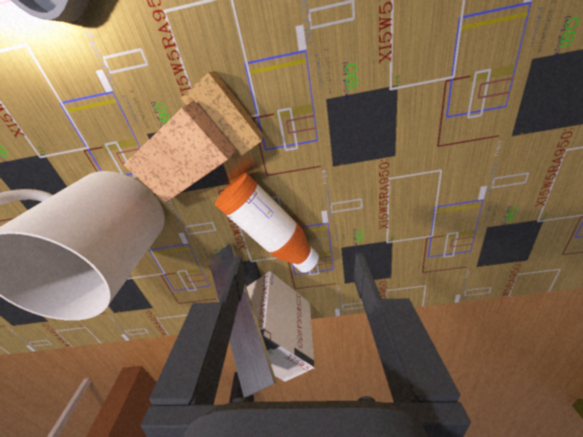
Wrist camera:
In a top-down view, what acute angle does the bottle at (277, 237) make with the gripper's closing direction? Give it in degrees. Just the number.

52

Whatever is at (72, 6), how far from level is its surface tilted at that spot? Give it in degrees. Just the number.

90

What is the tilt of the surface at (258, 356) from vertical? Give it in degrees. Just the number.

35

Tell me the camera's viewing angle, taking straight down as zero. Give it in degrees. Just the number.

32

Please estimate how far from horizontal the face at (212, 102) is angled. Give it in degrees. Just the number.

0

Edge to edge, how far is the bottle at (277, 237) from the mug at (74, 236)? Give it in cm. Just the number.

7.4

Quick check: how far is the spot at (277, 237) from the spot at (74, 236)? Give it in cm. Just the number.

16.8

